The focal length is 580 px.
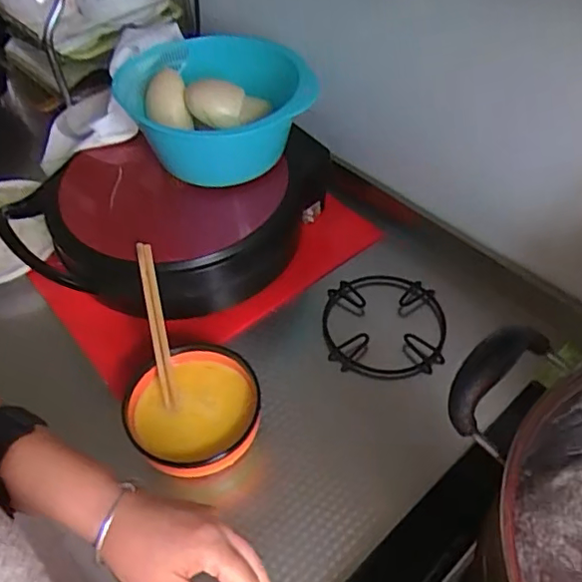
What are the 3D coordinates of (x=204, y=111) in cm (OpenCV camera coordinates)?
(-10.1, -21.1, 68.5)

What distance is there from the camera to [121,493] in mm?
406

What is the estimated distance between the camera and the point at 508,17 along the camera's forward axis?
0.545 meters

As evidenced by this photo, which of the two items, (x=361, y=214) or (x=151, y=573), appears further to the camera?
(x=361, y=214)

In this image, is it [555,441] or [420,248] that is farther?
[420,248]

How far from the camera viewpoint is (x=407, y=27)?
2.126 feet

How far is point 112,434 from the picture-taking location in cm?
67.1

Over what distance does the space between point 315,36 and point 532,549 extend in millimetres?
753

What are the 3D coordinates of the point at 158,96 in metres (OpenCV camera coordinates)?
(-0.163, -0.240, 0.717)

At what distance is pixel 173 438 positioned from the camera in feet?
1.956

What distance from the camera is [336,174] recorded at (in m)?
0.829

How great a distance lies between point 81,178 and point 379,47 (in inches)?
25.28

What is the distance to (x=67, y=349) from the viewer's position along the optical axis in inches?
28.37

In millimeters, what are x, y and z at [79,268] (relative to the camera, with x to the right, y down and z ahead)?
(-246, -26, 677)

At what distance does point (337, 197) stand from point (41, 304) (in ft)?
1.413

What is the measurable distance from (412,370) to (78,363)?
40.3 centimetres

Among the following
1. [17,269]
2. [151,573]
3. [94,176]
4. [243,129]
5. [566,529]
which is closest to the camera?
[151,573]

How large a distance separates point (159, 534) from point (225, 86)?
52.3 centimetres

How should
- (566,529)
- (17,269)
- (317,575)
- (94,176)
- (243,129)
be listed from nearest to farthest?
(566,529) < (317,575) < (243,129) < (17,269) < (94,176)

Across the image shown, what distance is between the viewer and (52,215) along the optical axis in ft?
2.331

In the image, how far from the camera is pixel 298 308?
75.2 cm

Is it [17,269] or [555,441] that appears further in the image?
[17,269]

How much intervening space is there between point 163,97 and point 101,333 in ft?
0.990
